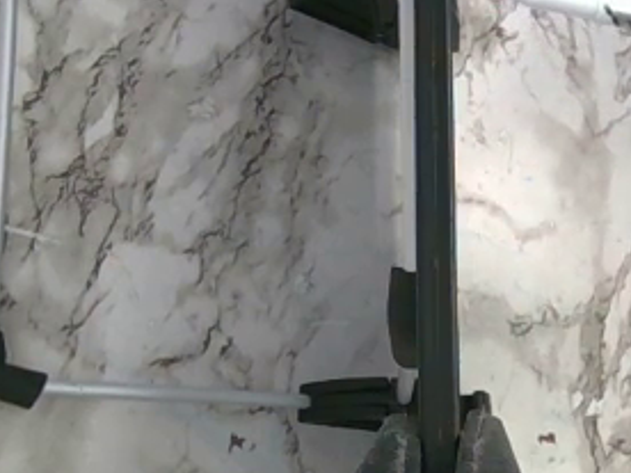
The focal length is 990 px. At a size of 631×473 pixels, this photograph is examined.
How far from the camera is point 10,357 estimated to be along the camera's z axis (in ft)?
0.970

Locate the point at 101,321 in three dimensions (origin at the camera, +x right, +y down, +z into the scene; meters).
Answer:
(-0.062, 0.026, 0.312)

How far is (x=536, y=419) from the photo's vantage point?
0.389m

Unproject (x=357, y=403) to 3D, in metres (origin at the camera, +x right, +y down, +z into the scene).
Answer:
(0.015, 0.056, 0.331)

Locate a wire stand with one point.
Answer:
(1, 154)

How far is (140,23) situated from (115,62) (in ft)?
0.061

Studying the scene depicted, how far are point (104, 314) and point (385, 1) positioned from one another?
0.161 meters

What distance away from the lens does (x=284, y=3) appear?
1.271 feet

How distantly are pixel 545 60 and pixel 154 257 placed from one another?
223 millimetres

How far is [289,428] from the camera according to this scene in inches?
13.10

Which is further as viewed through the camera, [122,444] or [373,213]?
[373,213]

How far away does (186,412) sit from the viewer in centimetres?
31.7

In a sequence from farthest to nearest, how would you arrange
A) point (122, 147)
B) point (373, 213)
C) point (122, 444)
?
point (373, 213), point (122, 147), point (122, 444)

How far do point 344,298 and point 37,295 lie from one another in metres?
0.105

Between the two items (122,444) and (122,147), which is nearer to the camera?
(122,444)

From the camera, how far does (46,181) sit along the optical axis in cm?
31.9

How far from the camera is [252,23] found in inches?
14.82

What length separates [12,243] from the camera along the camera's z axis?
0.307 m
